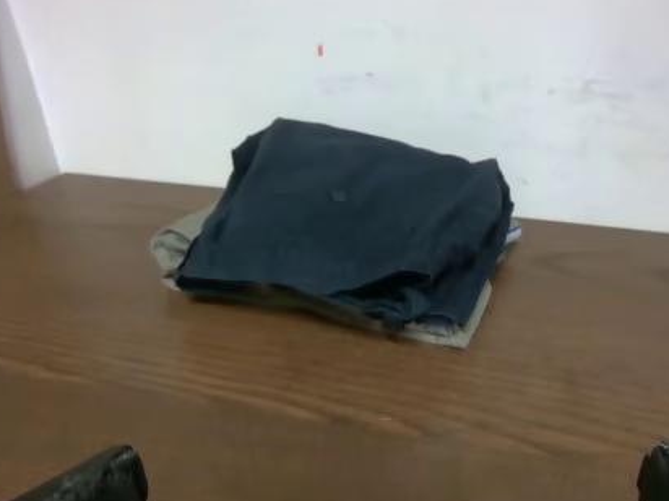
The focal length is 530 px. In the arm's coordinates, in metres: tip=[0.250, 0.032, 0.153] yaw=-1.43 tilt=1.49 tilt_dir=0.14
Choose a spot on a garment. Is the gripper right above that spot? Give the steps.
Garment: at (361, 219)
Spot straight below the gripper: below the image
Gap right in the image ~ -0.022 m
Gap up in the image ~ 0.325 m
Image right, in the arm's axes = (cos(yaw), sin(yaw)) = (cos(-1.43), sin(-1.43)) = (0.140, -0.990)
Image up, in the arm's axes = (-sin(yaw), cos(yaw)) = (0.990, 0.140)
Move = gap right * image right + gap up * image up = -0.022 * (0.140, -0.990) + 0.325 * (0.990, 0.140) = (0.319, 0.067) m
New position = tip + move = (0.250, 0.032) + (0.319, 0.067) = (0.569, 0.099) m
Length of the move = sqrt(0.319**2 + 0.067**2) = 0.326 m
Lined up (within 0.02 m)? 0.326 >= 0.02, so no
